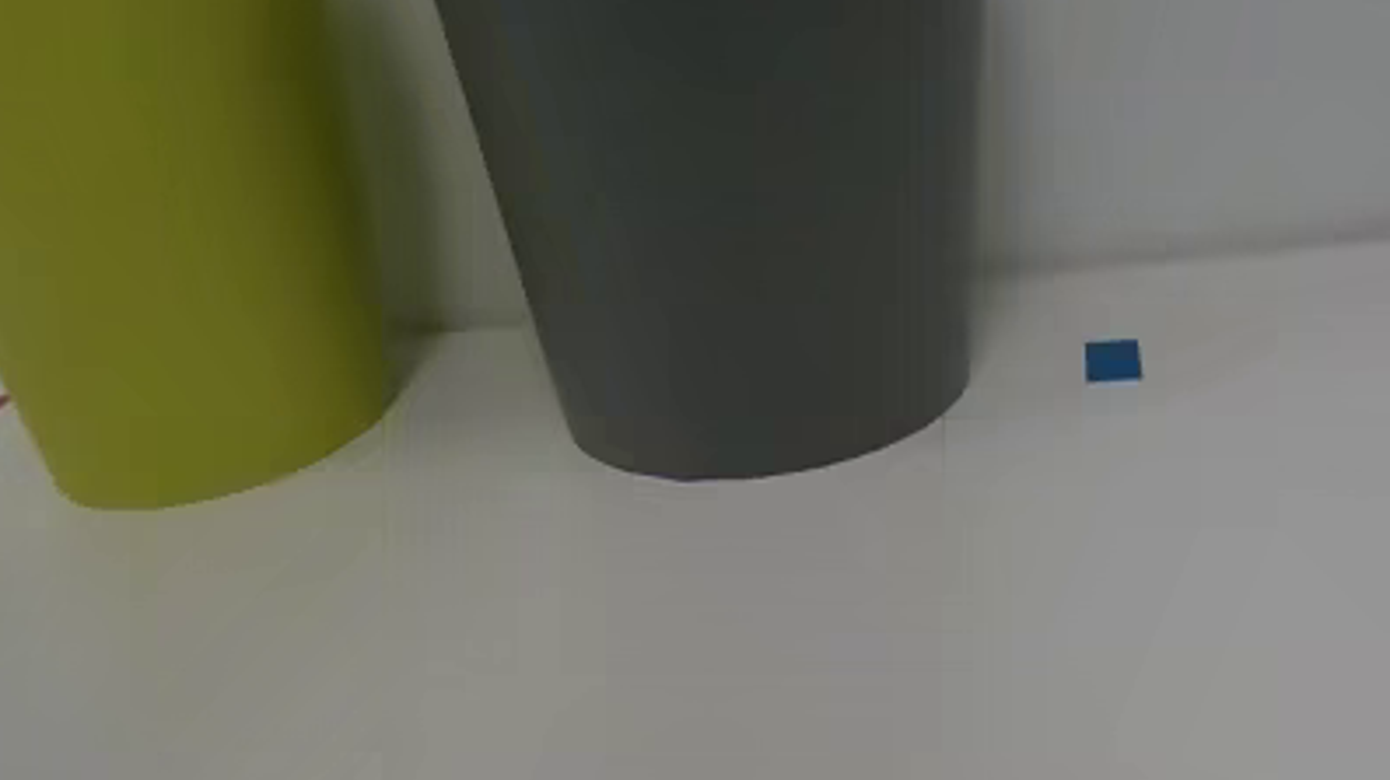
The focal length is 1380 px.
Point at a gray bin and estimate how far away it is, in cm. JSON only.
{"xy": [730, 78], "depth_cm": 41.1}
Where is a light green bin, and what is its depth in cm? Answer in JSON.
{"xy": [148, 197], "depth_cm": 49.7}
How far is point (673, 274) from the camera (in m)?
0.45
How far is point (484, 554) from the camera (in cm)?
47.3
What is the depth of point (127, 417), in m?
0.54
